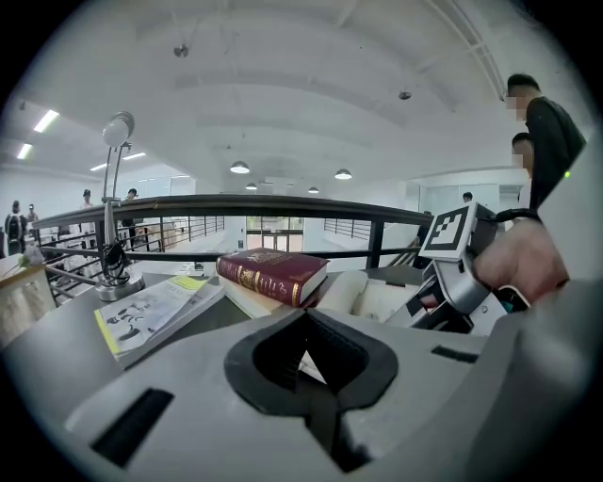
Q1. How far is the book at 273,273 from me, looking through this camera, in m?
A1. 0.25

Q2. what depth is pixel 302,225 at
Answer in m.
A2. 7.18

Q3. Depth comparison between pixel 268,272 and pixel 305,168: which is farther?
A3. pixel 305,168

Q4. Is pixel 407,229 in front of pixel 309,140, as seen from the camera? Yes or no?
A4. yes

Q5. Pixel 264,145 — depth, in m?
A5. 4.02

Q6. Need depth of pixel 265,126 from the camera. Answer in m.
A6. 3.19

